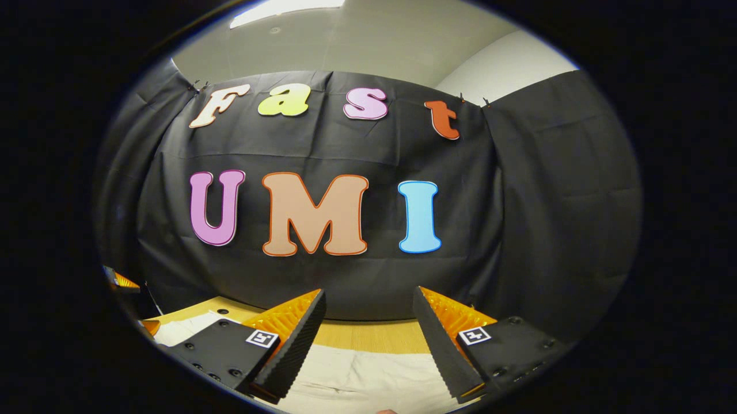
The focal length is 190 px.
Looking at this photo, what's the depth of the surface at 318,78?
~763 mm
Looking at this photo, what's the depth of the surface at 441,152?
~771 mm
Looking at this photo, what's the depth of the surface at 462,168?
~774 mm
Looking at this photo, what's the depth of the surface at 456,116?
~837 mm
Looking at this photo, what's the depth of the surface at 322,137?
~680 mm
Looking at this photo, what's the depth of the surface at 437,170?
~744 mm
